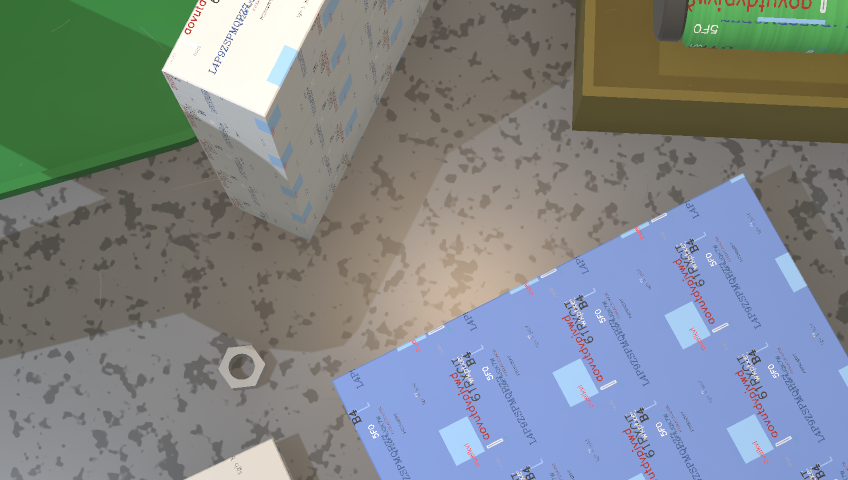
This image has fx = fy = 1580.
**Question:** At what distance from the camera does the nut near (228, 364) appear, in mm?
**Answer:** About 984 millimetres from the camera.

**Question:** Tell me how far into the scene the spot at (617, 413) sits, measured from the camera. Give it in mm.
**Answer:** Approximately 935 millimetres.

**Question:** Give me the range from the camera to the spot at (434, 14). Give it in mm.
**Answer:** The depth is 1047 millimetres.

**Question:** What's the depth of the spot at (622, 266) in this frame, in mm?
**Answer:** About 954 millimetres from the camera.

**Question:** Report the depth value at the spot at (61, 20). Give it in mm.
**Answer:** Estimated at 1044 millimetres.

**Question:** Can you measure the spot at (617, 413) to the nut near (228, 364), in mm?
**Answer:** Best guess: 243 millimetres.

